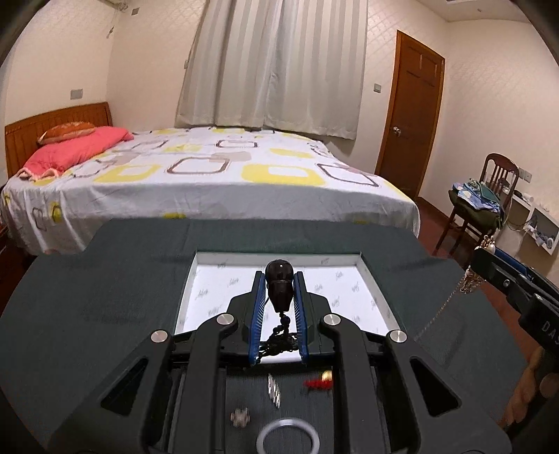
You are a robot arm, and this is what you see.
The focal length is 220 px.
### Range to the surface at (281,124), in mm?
Roughly 1759 mm from the viewpoint.

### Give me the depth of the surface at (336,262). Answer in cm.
That's 42.1 cm.

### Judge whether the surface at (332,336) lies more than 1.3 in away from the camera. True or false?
True.

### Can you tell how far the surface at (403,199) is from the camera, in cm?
67.6 cm or so.

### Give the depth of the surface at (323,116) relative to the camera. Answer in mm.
Around 1738 mm.

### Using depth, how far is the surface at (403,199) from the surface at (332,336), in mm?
Looks like 750 mm.

